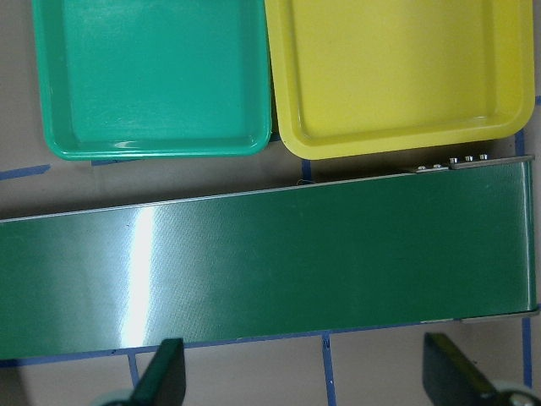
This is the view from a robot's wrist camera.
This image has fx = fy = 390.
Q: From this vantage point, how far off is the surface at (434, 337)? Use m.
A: 0.139
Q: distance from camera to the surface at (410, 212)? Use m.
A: 0.384
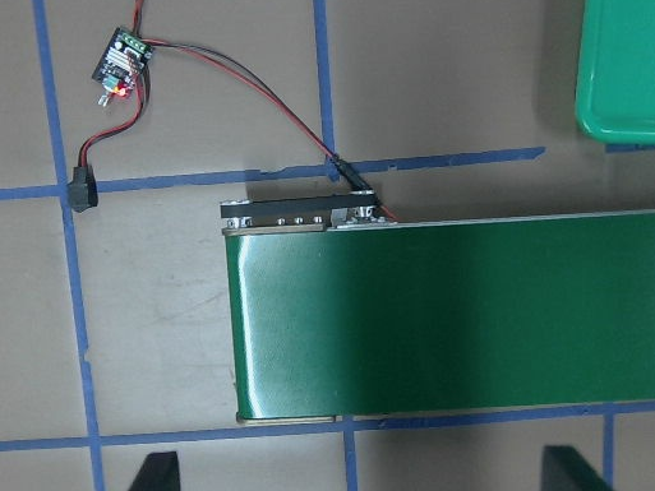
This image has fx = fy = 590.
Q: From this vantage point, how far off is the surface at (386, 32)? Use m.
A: 0.505
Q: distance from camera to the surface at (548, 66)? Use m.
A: 0.511
